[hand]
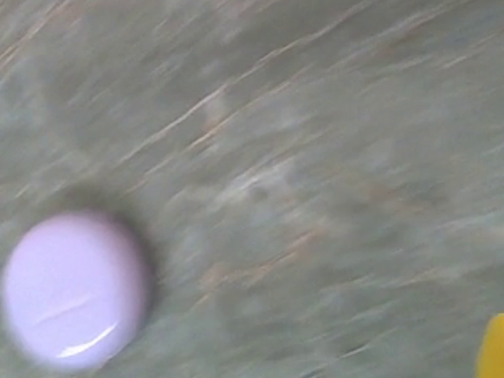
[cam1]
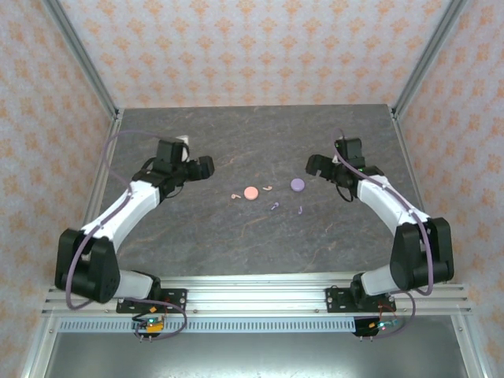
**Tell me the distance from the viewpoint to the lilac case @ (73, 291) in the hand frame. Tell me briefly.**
Looks like 198 millimetres.

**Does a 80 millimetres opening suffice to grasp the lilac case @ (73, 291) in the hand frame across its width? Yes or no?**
yes

